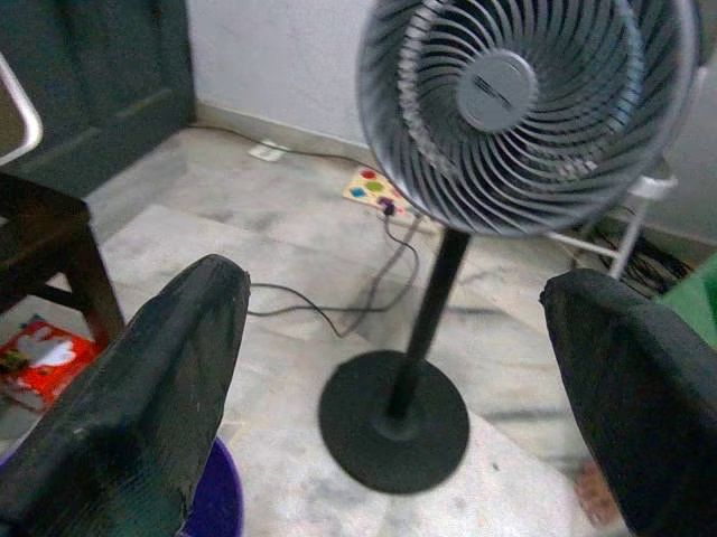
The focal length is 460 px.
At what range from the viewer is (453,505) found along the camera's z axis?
773 mm

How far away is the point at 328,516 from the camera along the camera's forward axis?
29.01 inches

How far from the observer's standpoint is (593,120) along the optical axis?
340 mm

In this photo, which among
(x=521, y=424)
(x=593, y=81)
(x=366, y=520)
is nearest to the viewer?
(x=593, y=81)

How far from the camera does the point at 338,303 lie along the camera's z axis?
1.061 metres

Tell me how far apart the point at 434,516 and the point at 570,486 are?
272 millimetres

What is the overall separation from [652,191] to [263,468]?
90.5 cm

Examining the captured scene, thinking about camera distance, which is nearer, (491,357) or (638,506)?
(638,506)

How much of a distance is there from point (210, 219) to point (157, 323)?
121.1cm

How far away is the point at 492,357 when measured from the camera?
1.007 m

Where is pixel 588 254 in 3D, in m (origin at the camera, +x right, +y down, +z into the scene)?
(0.681, -0.025, 1.307)

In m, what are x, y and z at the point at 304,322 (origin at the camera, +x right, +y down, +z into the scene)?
(-0.112, 0.133, 1.009)

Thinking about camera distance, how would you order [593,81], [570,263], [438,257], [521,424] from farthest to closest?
[570,263], [521,424], [438,257], [593,81]

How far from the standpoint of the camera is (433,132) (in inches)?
16.16

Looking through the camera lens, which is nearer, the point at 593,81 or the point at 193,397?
the point at 193,397

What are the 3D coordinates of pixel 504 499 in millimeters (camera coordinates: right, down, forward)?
(264, 416, 791)

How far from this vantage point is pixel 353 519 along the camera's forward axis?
0.738 metres

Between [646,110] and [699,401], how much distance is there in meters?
0.332

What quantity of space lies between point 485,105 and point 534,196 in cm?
8.6

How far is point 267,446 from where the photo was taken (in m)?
0.805

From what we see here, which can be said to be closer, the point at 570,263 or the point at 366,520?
the point at 366,520

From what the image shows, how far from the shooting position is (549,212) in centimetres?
37.4

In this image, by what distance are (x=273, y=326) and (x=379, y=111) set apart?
668mm
